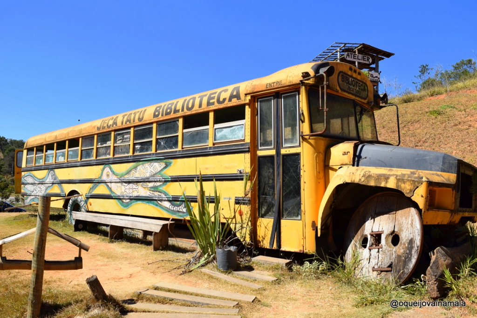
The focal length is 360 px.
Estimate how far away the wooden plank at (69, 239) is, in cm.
332.2
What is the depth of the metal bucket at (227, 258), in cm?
470.7
